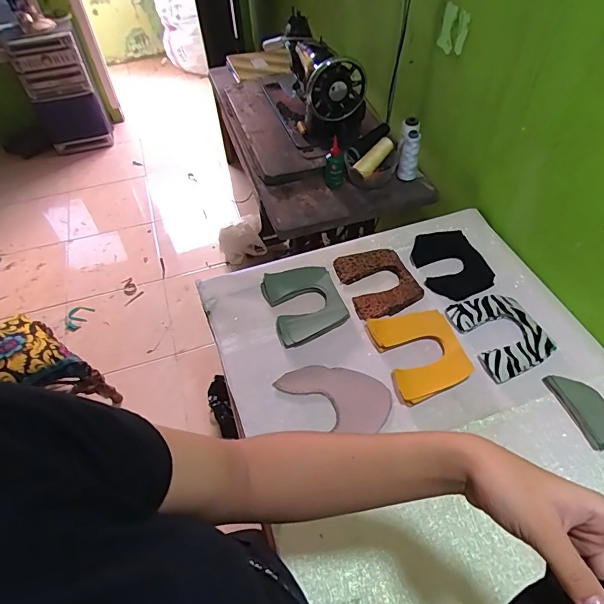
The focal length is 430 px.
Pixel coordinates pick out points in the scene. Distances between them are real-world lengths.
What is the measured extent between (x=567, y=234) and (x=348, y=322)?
0.406 meters

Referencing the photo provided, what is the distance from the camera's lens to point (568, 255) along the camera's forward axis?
2.485ft

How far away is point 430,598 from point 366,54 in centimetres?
140.6

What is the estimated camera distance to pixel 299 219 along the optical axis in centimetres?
96.9

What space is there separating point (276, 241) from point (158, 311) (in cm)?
58.8

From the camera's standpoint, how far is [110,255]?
2095mm

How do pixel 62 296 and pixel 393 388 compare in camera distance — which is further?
pixel 62 296

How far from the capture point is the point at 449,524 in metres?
0.562

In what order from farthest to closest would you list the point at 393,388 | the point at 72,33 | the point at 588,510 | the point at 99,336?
the point at 72,33 > the point at 99,336 > the point at 393,388 > the point at 588,510

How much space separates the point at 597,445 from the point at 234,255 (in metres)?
1.577

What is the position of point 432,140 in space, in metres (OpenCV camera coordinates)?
(0.306, -0.379, 1.015)

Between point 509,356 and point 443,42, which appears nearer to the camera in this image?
point 509,356

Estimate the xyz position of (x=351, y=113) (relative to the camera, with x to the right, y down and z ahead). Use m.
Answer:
(0.119, -0.453, 1.037)

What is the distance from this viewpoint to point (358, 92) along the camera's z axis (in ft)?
3.306

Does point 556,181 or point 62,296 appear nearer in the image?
point 556,181

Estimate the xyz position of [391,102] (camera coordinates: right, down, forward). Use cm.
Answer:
(24.0, -53.4, 115.9)

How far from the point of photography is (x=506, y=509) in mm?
278

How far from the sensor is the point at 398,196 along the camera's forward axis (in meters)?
1.030

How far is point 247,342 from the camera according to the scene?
2.499ft

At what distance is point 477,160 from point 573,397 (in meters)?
0.511

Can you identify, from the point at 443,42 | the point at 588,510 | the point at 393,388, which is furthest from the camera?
the point at 443,42

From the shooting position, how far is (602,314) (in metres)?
0.704

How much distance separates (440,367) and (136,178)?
7.648ft
